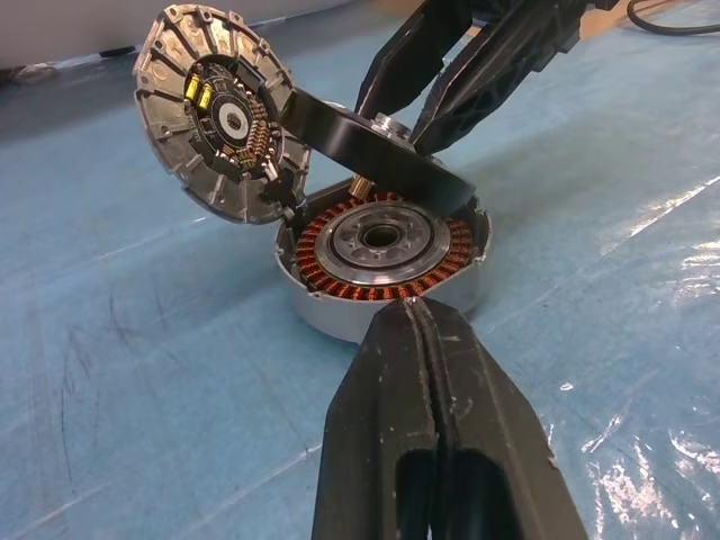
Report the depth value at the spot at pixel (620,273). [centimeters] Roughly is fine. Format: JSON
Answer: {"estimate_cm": 20}
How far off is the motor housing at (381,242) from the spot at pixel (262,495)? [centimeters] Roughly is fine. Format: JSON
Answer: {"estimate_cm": 11}
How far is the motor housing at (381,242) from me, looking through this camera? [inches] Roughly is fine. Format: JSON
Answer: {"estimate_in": 8}
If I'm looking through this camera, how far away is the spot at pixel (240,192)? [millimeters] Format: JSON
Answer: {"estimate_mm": 184}
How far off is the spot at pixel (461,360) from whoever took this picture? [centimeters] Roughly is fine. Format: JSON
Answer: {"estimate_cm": 7}
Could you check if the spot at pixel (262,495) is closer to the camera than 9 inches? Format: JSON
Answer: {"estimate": true}
